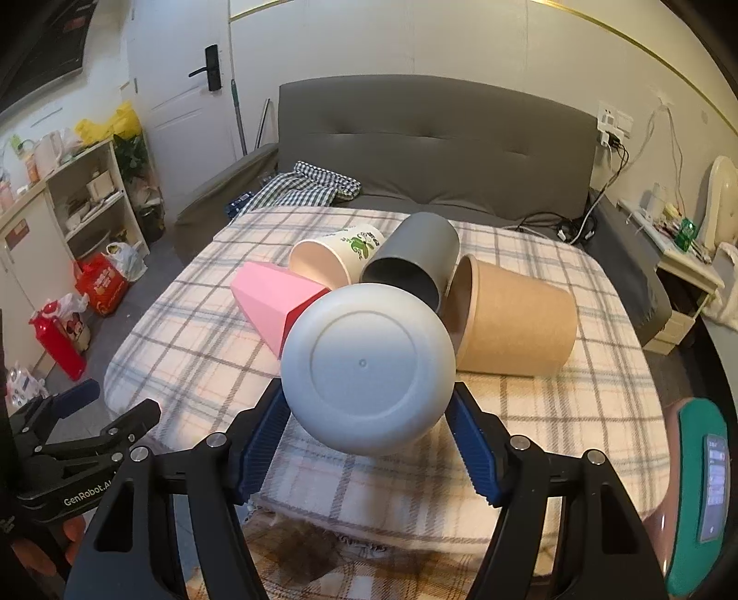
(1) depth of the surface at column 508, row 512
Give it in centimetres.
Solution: Looks like 4.7 cm.
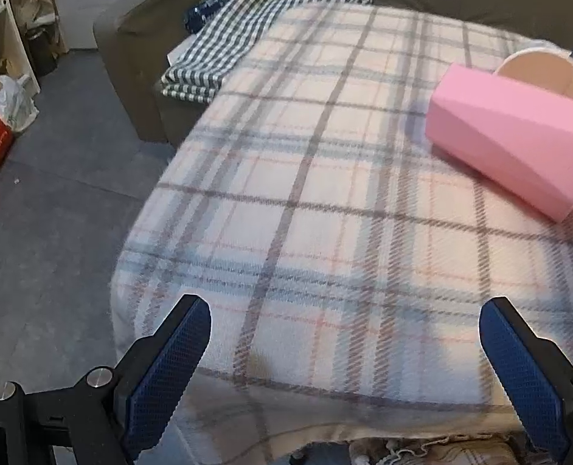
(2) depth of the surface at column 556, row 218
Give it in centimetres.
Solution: Looks like 16.5 cm.
